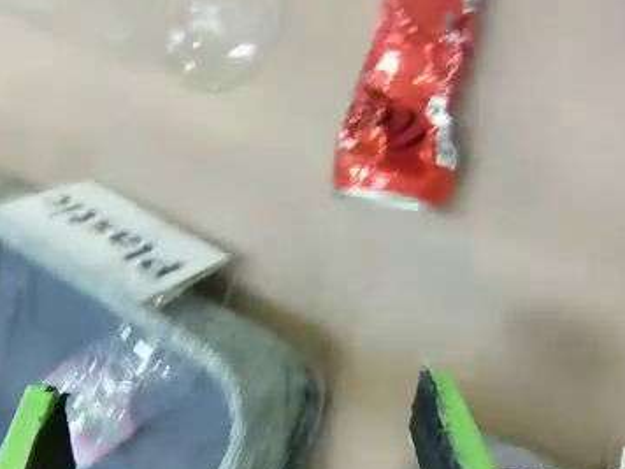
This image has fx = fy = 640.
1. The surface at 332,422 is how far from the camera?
~31.9 centimeters
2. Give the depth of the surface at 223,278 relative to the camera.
~33.9 centimeters
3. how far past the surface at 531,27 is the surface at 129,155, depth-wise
~7.5 centimeters
